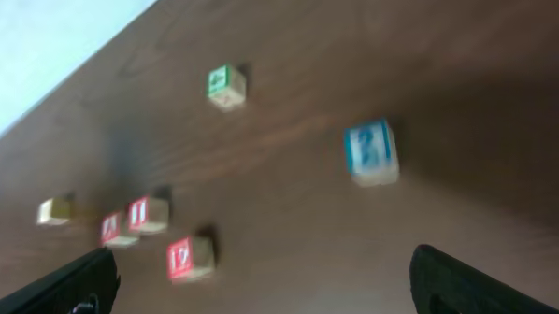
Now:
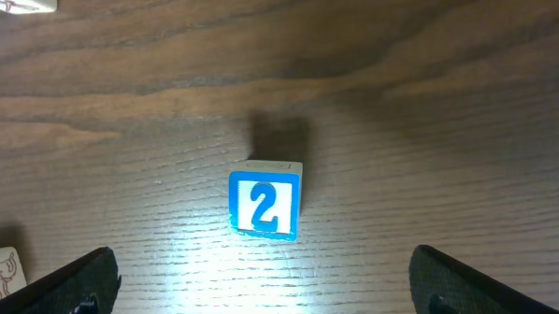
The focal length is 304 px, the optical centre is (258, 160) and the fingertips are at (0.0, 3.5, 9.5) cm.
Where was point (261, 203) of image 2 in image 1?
[365, 141]
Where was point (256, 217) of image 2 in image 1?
[363, 150]
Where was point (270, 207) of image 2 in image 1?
[371, 141]
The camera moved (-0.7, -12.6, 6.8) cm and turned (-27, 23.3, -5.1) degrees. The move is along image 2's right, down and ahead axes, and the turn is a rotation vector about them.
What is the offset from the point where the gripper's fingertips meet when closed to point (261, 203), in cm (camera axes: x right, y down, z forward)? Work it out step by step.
Same point in image 1: (365, 141)
Lens distortion: small
Corrected for the turn = (365, 141) rotated by (27, -23.3, 5.1) degrees = (249, -10)
Parallax in y = -10 − 203 = -213 px
Pixels from centre = -10 − 160 = -170 px
Depth = (focal length × move down − pixels from centre × move ahead) ÷ parallax = (304 × (-12.6) − (-170) × 6.8) ÷ (-213) = (-3830.4 − (-1156)) ÷ (-213) = -2674.4 ÷ (-213) = 12.6 cm
Right of the camera = (x − centre x) × depth ÷ focal length = (261 − 258) × 12.6 ÷ 304 = 0.1 cm
Down from the camera = (y − centre y) × depth ÷ focal length = (203 − 160) × 12.6 ÷ 304 = 1.8 cm
Offset = (right, down, depth) − fingertips = (0.1, 1.8, 12.6) − (0.0, 3.5, 9.5) = (0.1, -1.7, 3.1) cm
Would closing now pinch that exact spot? no
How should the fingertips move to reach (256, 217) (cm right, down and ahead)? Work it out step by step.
Same point in image 1: (363, 150)
Lens distortion: small
Corrected for the turn = (363, 150) rotated by (27, -23.3, 5.1) degrees = (246, 1)
Parallax in y = 1 − 217 = -216 px
Pixels from centre = 1 − 160 = -159 px
Depth = (focal length × move down − pixels from centre × move ahead) ÷ parallax = (304 × (-12.6) − (-159) × 6.8) ÷ (-216) = (-3830.4 − (-1081.2)) ÷ (-216) = -2749.2 ÷ (-216) = 12.7 cm
Right of the camera = (x − centre x) × depth ÷ focal length = (256 − 258) × 12.7 ÷ 304 = -0.1 cm
Down from the camera = (y − centre y) × depth ÷ focal length = (217 − 160) × 12.7 ÷ 304 = 2.4 cm
Offset = (right, down, depth) − fingertips = (-0.1, 2.4, 12.7) − (0.0, 3.5, 9.5) = (-0.1, -1.1, 3.2) cm
Would closing now pinch that exact spot? no
